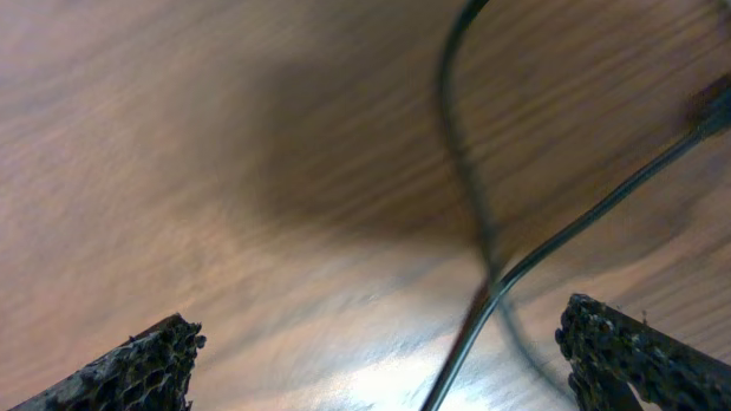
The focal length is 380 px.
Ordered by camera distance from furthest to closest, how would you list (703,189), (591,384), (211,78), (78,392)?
(211,78)
(703,189)
(591,384)
(78,392)

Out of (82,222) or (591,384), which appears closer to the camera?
(591,384)

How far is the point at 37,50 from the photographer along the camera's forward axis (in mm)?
190

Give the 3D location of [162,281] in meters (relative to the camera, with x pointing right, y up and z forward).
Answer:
(-0.094, -0.035, 0.175)

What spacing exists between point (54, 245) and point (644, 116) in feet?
0.89

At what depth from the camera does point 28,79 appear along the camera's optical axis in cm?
19.0

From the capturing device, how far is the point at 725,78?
0.492 ft

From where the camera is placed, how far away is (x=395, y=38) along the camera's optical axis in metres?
0.17

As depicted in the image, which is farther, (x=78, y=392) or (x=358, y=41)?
(x=358, y=41)

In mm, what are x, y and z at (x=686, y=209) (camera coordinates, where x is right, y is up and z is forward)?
(125, -2, 149)

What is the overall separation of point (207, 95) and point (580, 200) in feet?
0.56

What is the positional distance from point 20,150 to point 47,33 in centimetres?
6.0

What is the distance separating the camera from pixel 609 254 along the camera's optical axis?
0.499 ft

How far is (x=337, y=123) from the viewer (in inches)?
6.66

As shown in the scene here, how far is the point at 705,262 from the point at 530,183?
7.1 centimetres

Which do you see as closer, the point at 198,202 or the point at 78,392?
the point at 78,392

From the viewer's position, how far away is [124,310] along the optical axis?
0.18 metres

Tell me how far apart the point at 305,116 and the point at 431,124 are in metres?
0.06

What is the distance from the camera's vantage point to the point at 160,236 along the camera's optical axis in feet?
0.58

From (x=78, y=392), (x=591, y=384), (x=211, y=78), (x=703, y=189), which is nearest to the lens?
(x=78, y=392)

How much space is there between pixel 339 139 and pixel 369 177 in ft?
0.07

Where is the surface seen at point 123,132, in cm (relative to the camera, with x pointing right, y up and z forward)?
(-11.6, 3.5, 18.2)

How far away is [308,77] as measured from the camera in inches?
6.77
